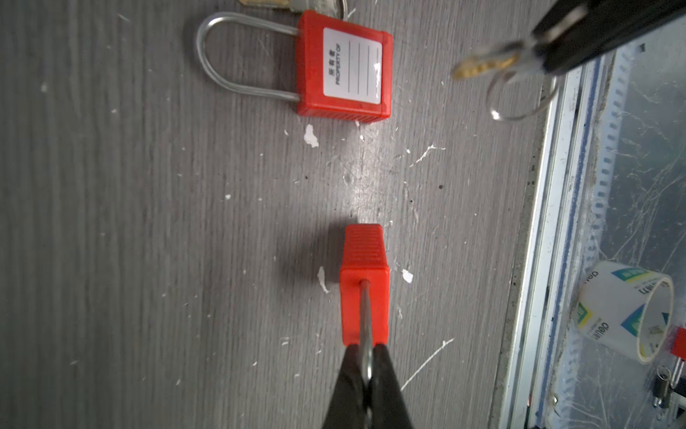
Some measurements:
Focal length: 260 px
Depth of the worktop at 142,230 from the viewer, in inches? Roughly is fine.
5 in
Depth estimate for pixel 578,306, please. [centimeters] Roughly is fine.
26 cm
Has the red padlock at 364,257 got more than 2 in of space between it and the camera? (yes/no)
yes
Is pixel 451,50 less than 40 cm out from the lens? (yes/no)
yes
